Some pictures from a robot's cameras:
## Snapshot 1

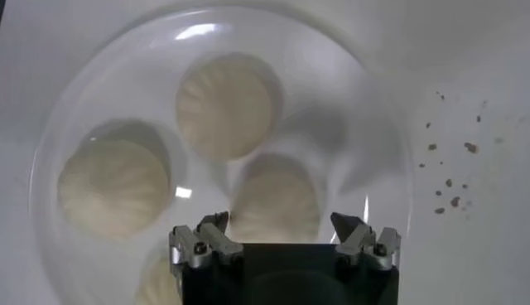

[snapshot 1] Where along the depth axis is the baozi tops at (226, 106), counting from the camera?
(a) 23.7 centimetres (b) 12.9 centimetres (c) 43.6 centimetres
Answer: a
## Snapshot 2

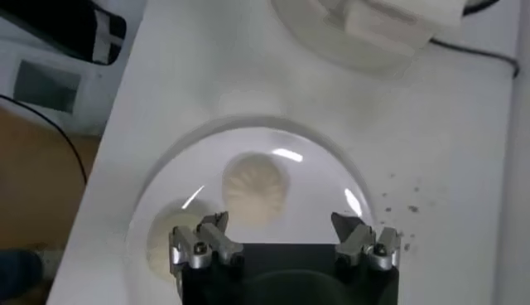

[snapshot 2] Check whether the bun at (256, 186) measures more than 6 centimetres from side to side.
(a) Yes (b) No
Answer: a
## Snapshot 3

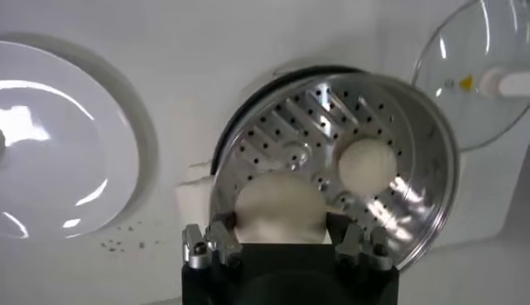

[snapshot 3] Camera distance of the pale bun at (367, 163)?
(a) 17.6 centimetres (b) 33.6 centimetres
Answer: b
